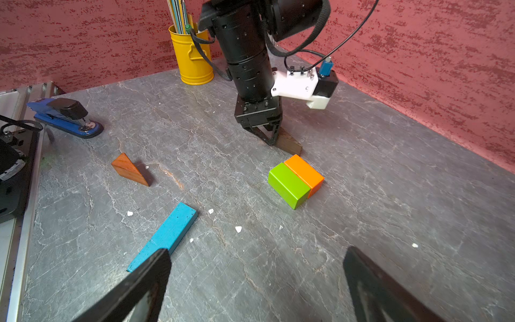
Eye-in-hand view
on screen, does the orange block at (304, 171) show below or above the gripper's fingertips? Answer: The orange block at (304, 171) appears above the gripper's fingertips in the camera image.
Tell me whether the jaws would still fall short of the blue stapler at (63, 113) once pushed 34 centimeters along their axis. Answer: No.
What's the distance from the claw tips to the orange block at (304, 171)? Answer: The separation between the fingertips and the orange block at (304, 171) measures 8.1 inches.
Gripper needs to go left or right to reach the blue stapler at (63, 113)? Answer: With respect to the fingers, the blue stapler at (63, 113) is located on the left.
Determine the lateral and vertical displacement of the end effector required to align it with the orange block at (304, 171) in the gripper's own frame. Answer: The sideways and vertical offset from the gripper's axis to the orange block at (304, 171) is 3.0 inches to the right and 2.2 inches down.
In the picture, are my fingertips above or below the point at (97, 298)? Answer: The fingertips appear above the point at (97, 298) in the picture.
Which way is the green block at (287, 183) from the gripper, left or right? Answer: The green block at (287, 183) lies to the gripper's right.
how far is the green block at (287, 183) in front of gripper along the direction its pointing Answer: The fingertips would draw even with the green block at (287, 183) after a forward move of 6.4 inches.
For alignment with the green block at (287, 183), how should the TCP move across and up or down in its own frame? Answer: In the gripper frame, pointing the fingers straight at the green block at (287, 183) calls for a shift of 1.8 inches to the right and 2.5 inches down.
